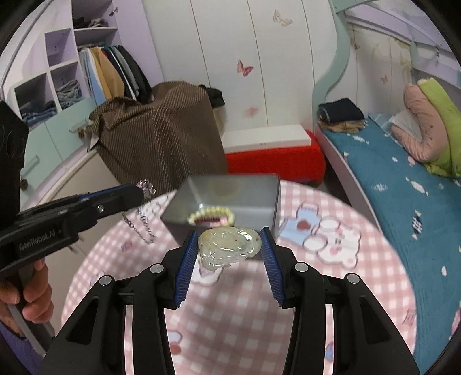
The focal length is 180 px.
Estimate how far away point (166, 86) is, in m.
1.00
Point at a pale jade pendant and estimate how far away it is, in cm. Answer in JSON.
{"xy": [228, 245], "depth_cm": 11.2}
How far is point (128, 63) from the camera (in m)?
0.87
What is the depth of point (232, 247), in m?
0.11
